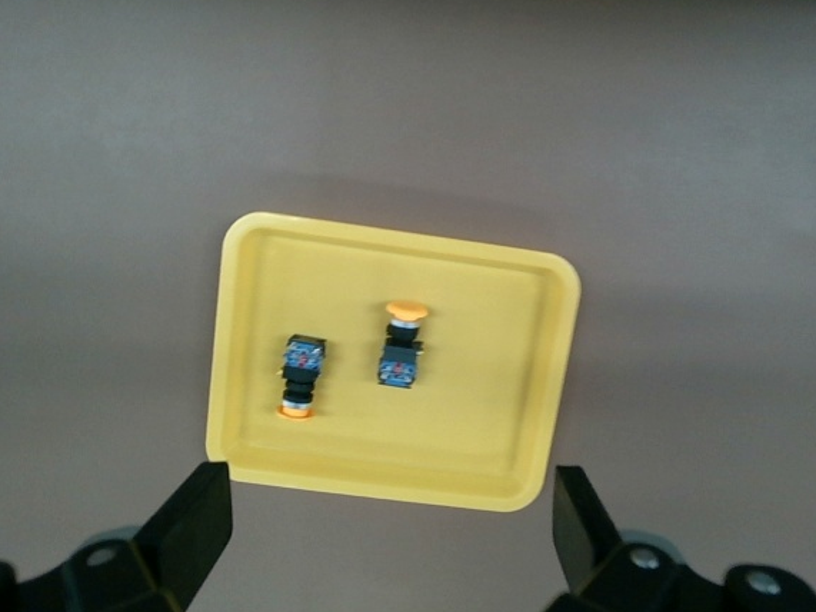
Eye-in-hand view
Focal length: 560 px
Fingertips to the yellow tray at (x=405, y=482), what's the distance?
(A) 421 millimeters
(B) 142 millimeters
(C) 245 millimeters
A
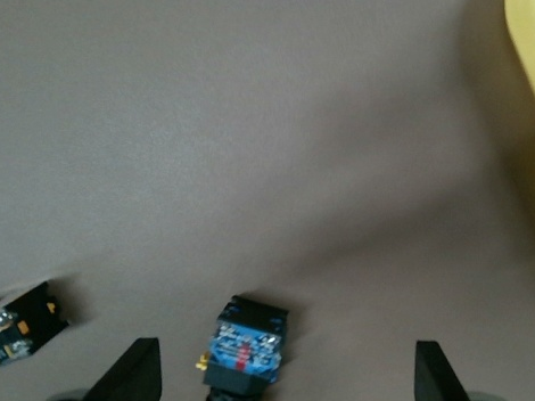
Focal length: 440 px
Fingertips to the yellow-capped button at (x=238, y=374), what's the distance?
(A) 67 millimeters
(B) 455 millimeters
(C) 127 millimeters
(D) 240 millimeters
A
